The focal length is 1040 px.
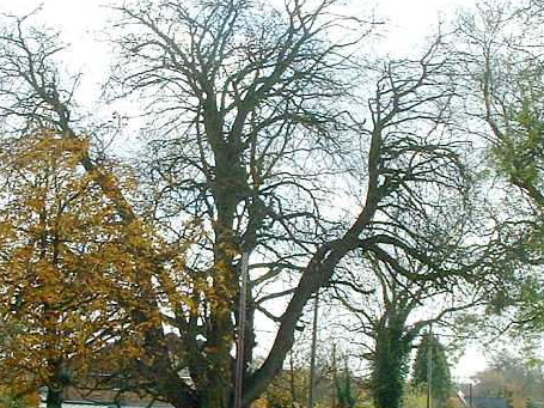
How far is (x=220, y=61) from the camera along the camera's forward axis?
34.6 metres

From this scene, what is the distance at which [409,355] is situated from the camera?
65.2 metres

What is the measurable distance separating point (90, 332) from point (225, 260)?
7121 mm

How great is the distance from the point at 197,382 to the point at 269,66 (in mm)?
11170

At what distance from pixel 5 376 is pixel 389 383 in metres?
42.5

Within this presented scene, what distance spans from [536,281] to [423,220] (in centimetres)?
1346

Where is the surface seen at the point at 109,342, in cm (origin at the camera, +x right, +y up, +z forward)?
(-445, -380, 2835)

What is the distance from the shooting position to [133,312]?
28.9 meters

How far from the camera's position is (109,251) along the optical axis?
88.0ft

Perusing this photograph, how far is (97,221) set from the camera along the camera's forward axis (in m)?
26.8

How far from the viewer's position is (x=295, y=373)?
216ft

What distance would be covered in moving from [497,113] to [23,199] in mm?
13029

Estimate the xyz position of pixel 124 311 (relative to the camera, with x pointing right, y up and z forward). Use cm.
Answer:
(-403, -295, 2843)

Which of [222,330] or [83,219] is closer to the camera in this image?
[83,219]

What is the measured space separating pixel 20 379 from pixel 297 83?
13577 millimetres

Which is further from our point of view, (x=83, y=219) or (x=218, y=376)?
(x=218, y=376)

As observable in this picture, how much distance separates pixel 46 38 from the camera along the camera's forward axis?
33473 mm

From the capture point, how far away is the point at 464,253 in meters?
32.7

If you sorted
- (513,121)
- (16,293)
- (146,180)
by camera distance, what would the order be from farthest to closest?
(146,180) > (16,293) > (513,121)

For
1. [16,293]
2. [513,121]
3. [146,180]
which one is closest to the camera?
[513,121]

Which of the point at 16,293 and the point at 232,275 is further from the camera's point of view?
the point at 232,275

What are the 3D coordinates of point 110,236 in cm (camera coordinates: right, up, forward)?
(-428, -85, 2748)

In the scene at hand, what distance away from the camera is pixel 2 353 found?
24290 millimetres
